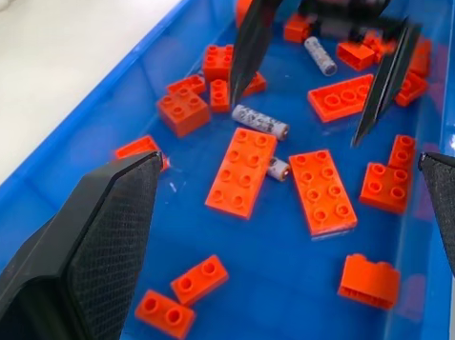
Set the gripper width for the orange brick seen at (327, 206): how wide is it (inches)? 1.1
Of the two, the small silver-grey cylindrical battery seen at (242, 114) and the orange brick seen at (327, 206), which is closest to the camera? orange brick
